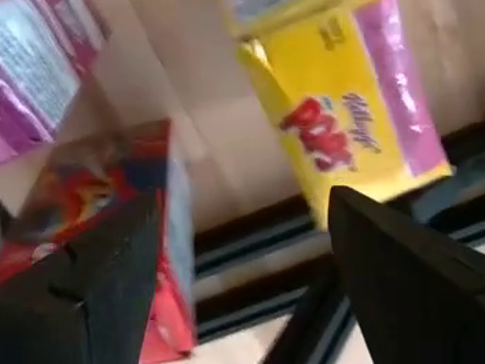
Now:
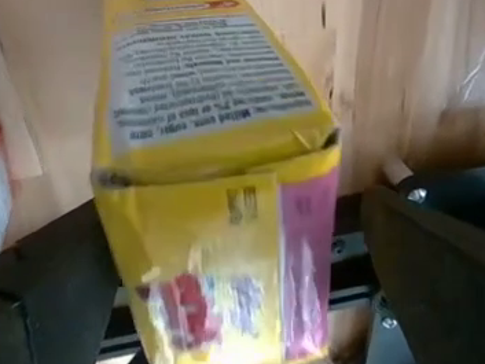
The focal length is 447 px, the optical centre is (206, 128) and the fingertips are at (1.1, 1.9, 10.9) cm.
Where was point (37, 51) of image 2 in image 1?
[185, 54]
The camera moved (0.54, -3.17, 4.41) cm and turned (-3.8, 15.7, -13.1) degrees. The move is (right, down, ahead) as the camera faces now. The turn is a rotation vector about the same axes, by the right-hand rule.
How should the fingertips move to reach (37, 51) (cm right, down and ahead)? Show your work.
Same point in image 1: (185, 54)
Lens distortion: small
With the camera's turn undone = (185, 54) rotated by (3.8, -15.7, 13.1) degrees = (80, 1)
Shift in y = 1 − 51 = -50 px
Pixels from centre = 1 − 128 = -127 px
Depth = (focal length × move down − pixels from centre × move ahead) ÷ shift = (447 × (-3.17) − (-127) × 4.41) ÷ (-50) = (-1416.99 − (-560.07)) ÷ (-50) = -856.92 ÷ (-50) = 17.1 cm
Right of the camera = (x − centre x) × depth ÷ focal length = (37 − 206) × 17.1 ÷ 447 = -6.5 cm
Down from the camera = (y − centre y) × depth ÷ focal length = (51 − 128) × 17.1 ÷ 447 = -2.9 cm
From the fingertips = (right, down, depth) − fingertips = (-6.5, -2.9, 17.1) − (1.1, 1.9, 10.9) = (-7.6, -4.8, 6.2) cm
Would the fingertips close on that exact spot? no
